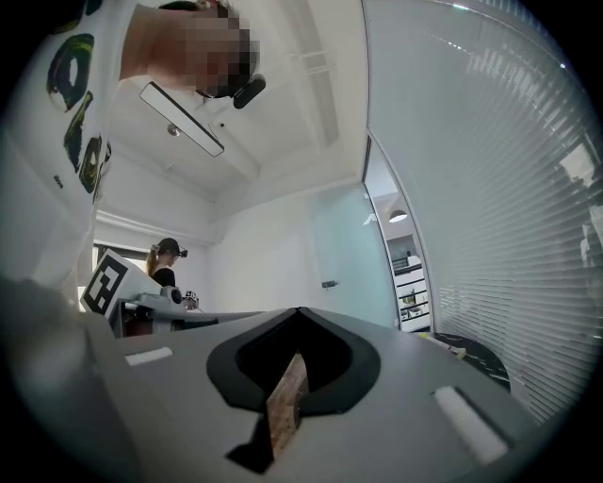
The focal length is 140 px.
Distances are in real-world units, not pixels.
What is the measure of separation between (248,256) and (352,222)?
1714 mm

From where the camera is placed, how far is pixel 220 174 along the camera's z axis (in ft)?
8.131

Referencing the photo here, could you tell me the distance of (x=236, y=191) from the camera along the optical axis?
2.727m

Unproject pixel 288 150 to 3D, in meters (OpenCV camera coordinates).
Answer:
(-0.233, -1.681, 2.473)

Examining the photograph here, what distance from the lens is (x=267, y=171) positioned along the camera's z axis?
8.535ft

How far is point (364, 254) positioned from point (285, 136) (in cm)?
230.4

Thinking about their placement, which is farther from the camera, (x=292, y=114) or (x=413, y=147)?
(x=292, y=114)

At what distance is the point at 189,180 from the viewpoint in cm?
233.3

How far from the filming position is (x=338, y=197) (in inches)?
78.74

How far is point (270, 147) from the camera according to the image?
91.65 inches

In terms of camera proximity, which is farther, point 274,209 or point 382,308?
point 274,209

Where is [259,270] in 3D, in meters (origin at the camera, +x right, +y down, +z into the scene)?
(-0.649, 0.502, 2.153)

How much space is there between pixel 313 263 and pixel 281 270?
489 millimetres

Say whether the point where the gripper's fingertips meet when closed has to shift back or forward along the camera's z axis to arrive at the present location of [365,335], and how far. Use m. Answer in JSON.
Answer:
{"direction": "back", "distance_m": 0.044}

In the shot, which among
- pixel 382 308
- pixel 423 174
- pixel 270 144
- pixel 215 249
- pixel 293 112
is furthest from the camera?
pixel 215 249

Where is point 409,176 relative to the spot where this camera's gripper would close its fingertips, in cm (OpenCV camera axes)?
(72.7, -46.1, 66.3)

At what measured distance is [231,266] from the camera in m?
2.351

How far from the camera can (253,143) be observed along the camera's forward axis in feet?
7.096

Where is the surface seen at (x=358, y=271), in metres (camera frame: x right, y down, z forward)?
(0.734, 0.421, 1.721)

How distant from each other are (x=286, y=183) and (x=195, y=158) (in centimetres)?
171.2

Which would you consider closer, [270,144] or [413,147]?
[413,147]

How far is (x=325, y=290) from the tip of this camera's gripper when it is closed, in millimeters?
1825

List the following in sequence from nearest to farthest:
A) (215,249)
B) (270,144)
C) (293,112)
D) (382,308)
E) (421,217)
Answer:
1. (421,217)
2. (382,308)
3. (293,112)
4. (270,144)
5. (215,249)

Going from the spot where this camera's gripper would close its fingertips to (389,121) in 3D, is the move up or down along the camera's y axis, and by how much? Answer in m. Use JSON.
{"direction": "up", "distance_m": 0.860}

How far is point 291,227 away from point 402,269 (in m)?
1.758

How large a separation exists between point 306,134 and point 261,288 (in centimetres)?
272.4

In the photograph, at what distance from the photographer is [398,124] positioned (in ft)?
2.133
